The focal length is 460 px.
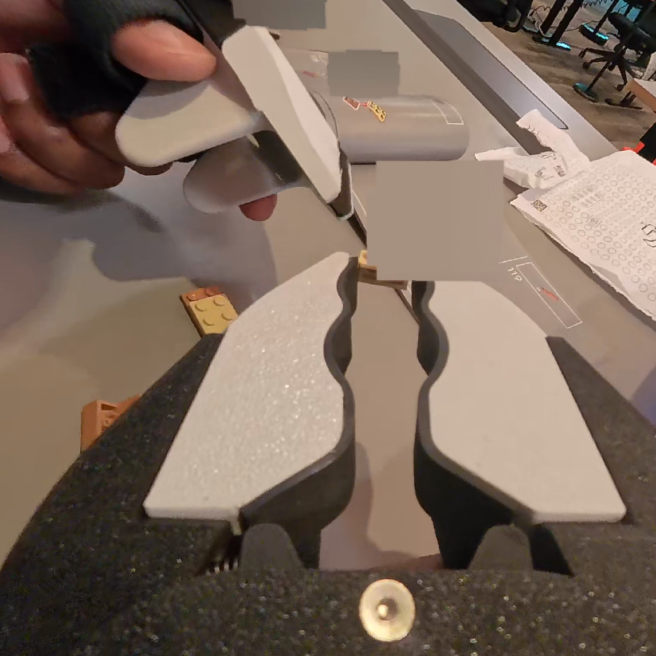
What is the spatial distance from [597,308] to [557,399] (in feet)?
0.898

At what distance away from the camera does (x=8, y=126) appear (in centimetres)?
17.9

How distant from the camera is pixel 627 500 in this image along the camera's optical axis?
6.2 cm

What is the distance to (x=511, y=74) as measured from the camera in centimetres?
54.6

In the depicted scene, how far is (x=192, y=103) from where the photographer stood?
14.7 centimetres

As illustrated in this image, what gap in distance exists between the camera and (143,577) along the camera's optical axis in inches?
2.43

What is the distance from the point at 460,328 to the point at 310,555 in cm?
10.9

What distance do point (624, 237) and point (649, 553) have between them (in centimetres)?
35.1

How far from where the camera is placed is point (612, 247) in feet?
1.070

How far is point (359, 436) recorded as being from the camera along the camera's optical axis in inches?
7.83

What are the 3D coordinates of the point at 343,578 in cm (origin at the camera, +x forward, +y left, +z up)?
(5.5, -0.2, -2.8)

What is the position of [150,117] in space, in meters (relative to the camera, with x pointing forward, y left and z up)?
(0.150, 0.055, 0.068)

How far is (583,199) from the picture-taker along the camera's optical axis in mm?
362

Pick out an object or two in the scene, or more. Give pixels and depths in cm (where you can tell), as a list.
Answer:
- tan-and-brown plate [211, 307]: 20.8 cm
- brown brick [104, 415]
- tan brick [372, 272]
